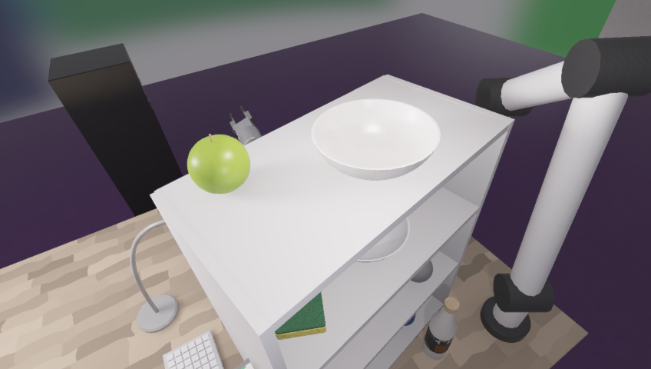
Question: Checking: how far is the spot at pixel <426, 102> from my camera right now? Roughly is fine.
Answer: 61 cm

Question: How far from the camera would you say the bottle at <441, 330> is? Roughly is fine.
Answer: 75 cm

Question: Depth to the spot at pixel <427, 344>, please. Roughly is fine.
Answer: 82 cm

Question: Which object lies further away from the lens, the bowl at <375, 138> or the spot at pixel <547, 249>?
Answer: The spot at pixel <547, 249>

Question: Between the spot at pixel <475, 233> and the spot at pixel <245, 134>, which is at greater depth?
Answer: The spot at pixel <475, 233>

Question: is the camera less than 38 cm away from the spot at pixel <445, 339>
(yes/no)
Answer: No

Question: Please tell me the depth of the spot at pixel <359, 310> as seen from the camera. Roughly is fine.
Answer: 53 cm

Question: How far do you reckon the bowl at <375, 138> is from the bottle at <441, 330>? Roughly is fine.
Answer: 50 cm

